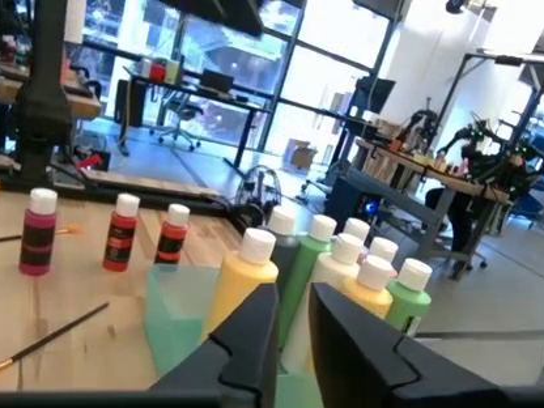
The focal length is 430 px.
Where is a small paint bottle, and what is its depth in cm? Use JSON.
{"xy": [42, 213], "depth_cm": 47.0}
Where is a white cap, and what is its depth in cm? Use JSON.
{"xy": [259, 241], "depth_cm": 35.4}
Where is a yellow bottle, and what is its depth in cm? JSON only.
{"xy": [247, 268], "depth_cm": 35.5}
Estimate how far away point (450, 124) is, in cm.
479.2
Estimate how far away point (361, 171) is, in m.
3.659
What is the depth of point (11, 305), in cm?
43.6
